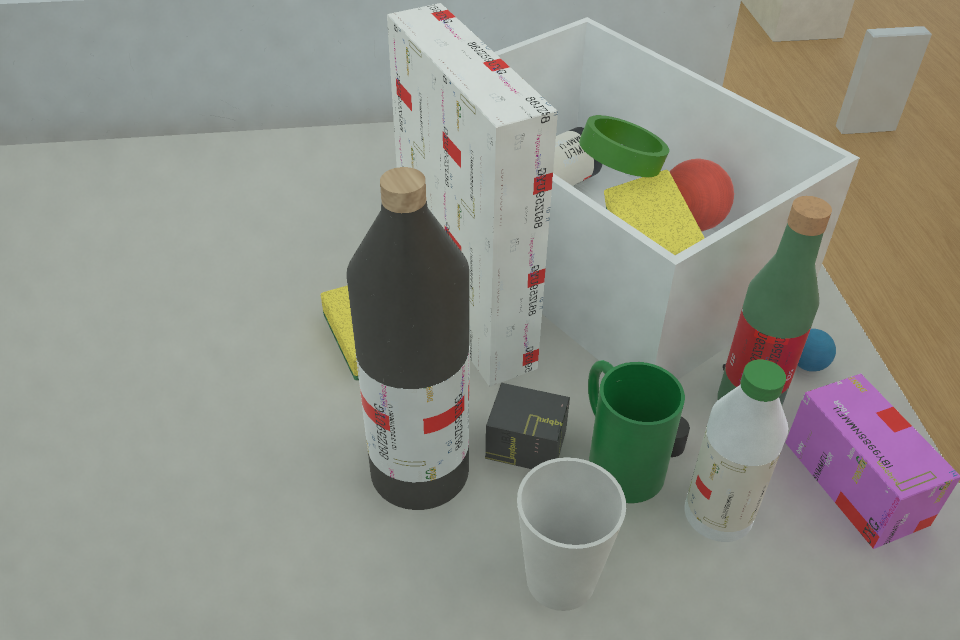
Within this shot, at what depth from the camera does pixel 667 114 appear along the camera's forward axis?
40.79 inches

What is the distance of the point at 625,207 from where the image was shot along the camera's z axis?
0.93 m

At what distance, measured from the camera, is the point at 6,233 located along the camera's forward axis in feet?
3.43

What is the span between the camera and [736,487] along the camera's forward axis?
2.310 feet

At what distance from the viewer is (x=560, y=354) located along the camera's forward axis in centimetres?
91.2

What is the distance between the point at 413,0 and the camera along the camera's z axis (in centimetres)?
114.8

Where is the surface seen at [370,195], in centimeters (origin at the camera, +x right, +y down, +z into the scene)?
(-13.4, -15.2, 110.5)

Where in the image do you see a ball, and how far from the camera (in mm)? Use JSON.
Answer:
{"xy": [817, 351], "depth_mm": 870}

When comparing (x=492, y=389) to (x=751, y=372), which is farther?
(x=492, y=389)

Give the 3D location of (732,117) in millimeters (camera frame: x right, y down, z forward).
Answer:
(269, -216, 962)

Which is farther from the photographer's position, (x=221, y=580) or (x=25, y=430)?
(x=25, y=430)

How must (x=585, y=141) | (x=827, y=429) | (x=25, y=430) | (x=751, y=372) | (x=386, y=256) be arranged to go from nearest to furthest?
1. (x=386, y=256)
2. (x=751, y=372)
3. (x=827, y=429)
4. (x=25, y=430)
5. (x=585, y=141)

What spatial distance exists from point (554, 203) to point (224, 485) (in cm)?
39.4

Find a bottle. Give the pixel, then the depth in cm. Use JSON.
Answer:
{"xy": [738, 455], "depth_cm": 68.0}

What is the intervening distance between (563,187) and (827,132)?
2233 millimetres

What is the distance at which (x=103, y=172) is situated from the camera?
1.14 m

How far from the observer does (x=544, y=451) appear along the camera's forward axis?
78.5cm

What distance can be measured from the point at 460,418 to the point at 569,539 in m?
0.13

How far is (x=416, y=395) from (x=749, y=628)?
316 mm
